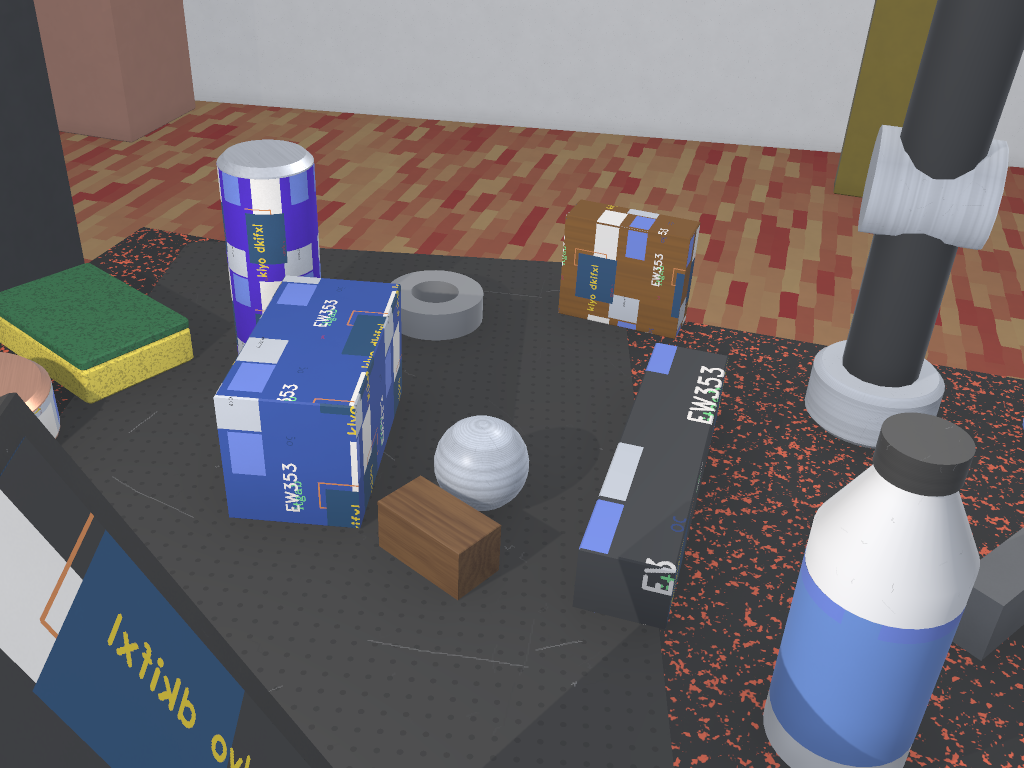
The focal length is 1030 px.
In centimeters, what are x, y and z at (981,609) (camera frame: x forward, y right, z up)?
(44.9, 20.5, -9.8)

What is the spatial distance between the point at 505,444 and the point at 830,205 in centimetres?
268.1

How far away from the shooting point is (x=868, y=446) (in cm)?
59.0

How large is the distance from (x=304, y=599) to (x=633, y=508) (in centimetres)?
15.7

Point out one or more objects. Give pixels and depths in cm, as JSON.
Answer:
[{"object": "ball", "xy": [482, 462], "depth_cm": 49.9}]

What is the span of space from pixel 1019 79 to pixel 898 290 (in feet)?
10.103

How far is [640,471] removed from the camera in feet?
1.652

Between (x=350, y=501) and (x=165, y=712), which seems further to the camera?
(x=350, y=501)

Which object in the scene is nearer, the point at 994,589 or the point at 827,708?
the point at 827,708

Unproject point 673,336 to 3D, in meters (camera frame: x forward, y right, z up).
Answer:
(0.688, 0.108, 0.032)

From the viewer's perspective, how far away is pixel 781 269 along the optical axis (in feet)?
8.489

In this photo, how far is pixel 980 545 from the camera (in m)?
0.525

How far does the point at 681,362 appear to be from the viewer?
0.593 meters

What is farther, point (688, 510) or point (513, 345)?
point (513, 345)

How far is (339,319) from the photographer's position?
0.542 metres

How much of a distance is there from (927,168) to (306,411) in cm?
32.8

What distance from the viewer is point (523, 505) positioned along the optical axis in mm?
534

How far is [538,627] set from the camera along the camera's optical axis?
462mm
